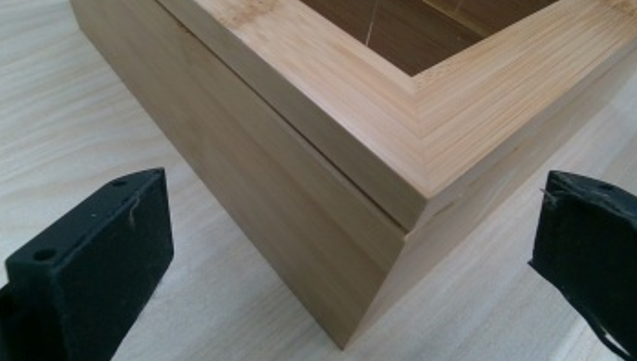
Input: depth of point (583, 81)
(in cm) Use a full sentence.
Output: Looking through the camera, point (583, 81) is about 10.2 cm away.
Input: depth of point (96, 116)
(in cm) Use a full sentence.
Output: Looking through the camera, point (96, 116) is about 19.0 cm away.
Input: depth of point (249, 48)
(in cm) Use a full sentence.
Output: Looking through the camera, point (249, 48) is about 9.0 cm away.
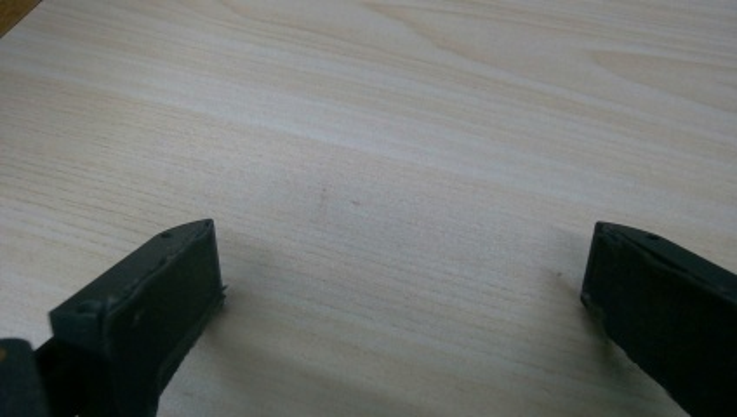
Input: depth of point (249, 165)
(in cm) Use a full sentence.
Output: Looking through the camera, point (249, 165) is about 11.4 cm away.
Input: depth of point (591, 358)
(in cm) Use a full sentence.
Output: Looking through the camera, point (591, 358) is about 9.0 cm away.
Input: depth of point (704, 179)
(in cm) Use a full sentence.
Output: Looking through the camera, point (704, 179) is about 11.2 cm away.
